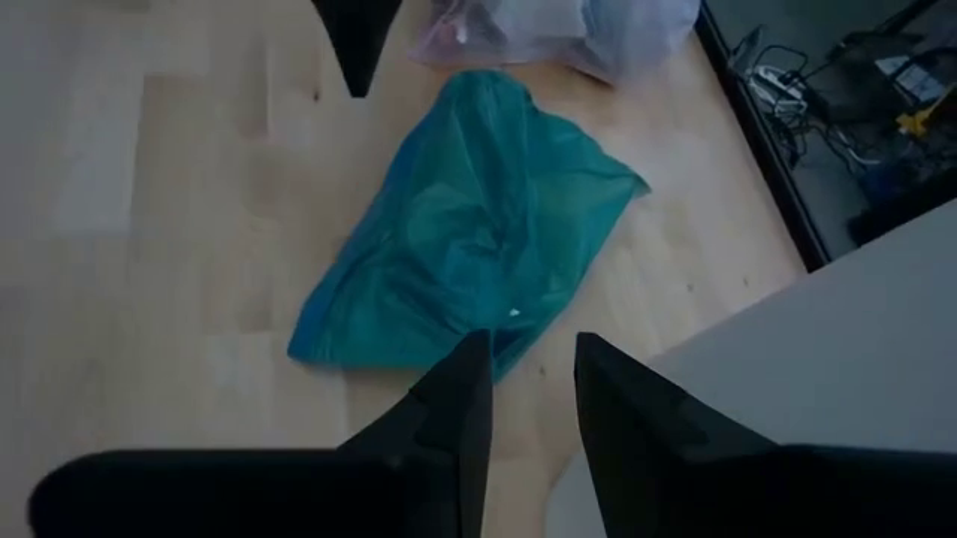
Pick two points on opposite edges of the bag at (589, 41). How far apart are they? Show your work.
Real size: about 28.4 cm
Endpoints: (419, 41), (681, 41)
Size in pixels = 681 - 419 = 262 px
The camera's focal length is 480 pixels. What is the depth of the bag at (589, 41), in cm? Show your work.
Distance = focal length * real size / size in pixels = 480 * 28.4 / 262 = 52.0 cm
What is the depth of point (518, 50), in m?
0.49
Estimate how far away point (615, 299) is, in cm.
43.7
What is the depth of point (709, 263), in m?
0.49
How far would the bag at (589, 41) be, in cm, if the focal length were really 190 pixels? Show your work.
Distance = focal length * real size / size in pixels = 190 * 28.4 / 262 = 20.6 cm
